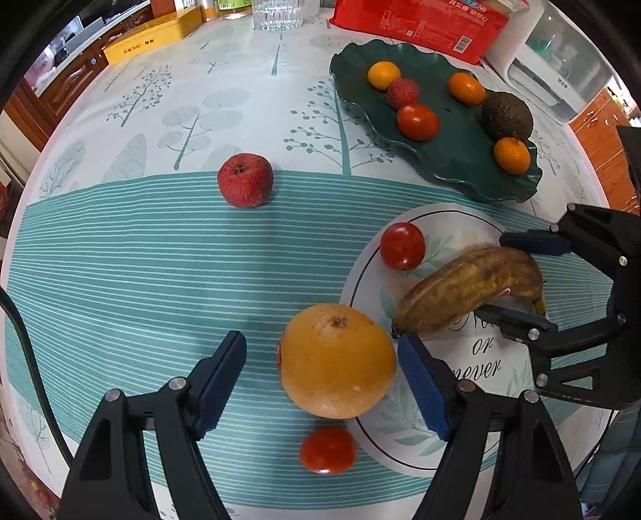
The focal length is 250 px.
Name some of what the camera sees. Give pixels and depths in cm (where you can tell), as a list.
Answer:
- red lychee-like fruit (245, 180): 12.3 cm
- large orange (337, 360): 8.5 cm
- white plate (427, 392): 7.4 cm
- white appliance (561, 60)
- small tomato (402, 245): 12.8 cm
- yellow box (152, 34)

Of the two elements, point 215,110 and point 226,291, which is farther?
point 215,110

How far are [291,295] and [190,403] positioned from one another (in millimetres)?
84

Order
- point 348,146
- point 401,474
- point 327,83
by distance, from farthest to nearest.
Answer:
point 327,83 → point 348,146 → point 401,474

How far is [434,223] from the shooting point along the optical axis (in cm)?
15.8

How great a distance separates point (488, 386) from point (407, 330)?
9.5 cm

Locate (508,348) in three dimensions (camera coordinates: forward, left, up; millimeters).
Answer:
(141, -145, -59)

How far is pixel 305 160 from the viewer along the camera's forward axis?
0.161 m

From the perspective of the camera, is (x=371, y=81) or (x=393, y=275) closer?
(x=393, y=275)

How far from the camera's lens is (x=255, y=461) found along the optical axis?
0.111 m

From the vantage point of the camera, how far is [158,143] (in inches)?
6.15

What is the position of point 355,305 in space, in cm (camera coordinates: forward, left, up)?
(13.9, -2.1, -1.9)

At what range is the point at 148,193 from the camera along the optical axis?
14.4cm

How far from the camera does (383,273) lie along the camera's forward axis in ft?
0.477

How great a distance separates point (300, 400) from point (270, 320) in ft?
0.178

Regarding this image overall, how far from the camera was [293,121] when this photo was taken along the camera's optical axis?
0.559 ft

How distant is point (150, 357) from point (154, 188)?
4.67 inches

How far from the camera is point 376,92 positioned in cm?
18.0
